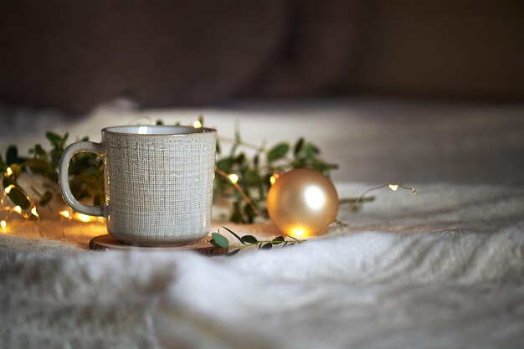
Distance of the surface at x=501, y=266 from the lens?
73.7 centimetres
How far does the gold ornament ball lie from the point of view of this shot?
83.6 centimetres
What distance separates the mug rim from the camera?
83.2 centimetres
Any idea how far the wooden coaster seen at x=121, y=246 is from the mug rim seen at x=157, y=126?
10.7 centimetres
